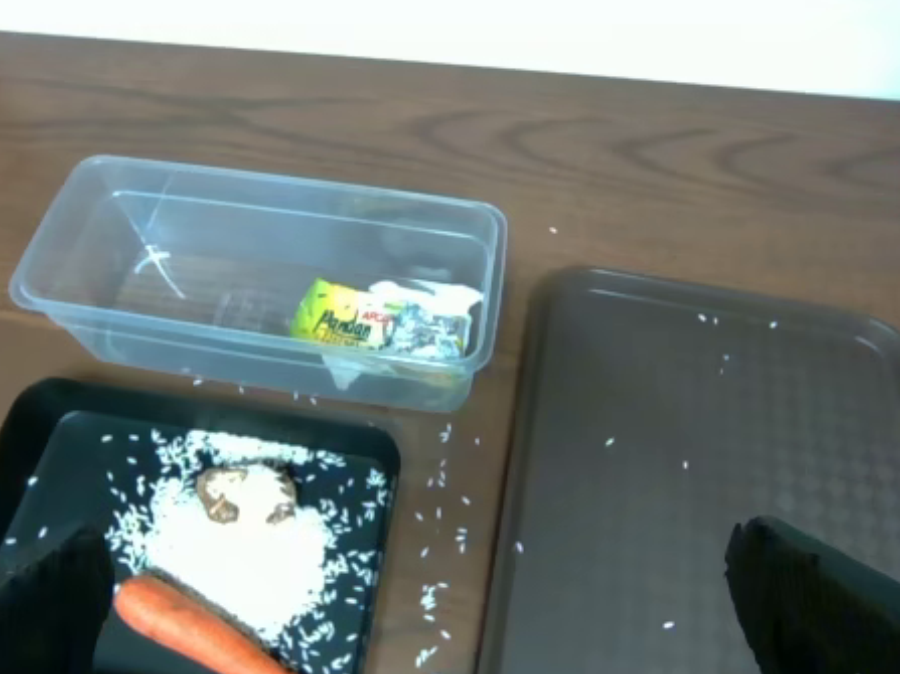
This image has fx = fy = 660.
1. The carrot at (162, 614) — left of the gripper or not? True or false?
true
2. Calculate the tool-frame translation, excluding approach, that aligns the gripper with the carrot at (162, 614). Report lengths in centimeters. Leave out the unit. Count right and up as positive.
[-15.8, -26.0]
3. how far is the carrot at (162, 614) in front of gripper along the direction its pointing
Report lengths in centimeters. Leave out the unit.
20.4
